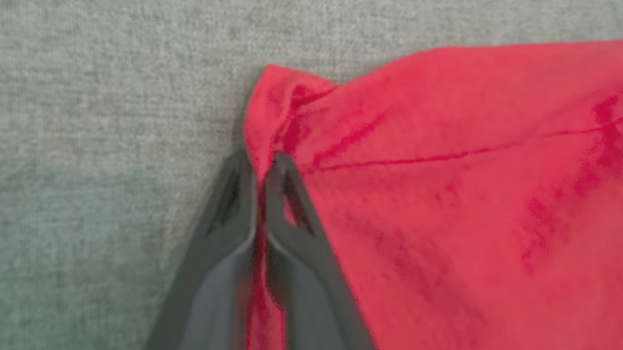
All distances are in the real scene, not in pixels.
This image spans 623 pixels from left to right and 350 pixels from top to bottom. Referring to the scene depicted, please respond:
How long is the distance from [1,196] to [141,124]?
2.6 centimetres

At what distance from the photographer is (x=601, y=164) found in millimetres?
142

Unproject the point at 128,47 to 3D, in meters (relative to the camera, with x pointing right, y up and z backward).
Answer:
(-0.034, 0.024, -0.081)

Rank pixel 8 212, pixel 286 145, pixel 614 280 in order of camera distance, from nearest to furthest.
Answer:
pixel 8 212 < pixel 286 145 < pixel 614 280

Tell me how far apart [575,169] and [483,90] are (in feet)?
0.128

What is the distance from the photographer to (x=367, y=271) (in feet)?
0.334

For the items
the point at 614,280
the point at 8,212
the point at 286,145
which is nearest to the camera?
the point at 8,212

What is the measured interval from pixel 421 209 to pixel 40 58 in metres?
0.084

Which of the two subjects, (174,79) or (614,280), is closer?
(174,79)

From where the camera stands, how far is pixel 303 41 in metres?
0.099

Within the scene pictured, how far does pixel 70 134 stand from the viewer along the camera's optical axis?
75 mm

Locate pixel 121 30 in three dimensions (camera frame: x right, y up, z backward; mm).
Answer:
(-35, 27, -80)

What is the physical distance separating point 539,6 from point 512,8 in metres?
0.011

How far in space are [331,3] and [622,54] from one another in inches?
3.88

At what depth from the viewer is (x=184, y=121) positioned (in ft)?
0.280

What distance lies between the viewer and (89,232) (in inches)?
3.00

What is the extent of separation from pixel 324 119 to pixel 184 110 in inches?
1.19

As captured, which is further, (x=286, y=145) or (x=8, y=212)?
(x=286, y=145)

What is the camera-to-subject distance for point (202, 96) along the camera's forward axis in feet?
0.287

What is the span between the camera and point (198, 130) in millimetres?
87

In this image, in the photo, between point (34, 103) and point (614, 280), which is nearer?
point (34, 103)

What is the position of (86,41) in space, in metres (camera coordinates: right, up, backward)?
(-0.040, 0.024, -0.077)

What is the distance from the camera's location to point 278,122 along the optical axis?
0.093 meters
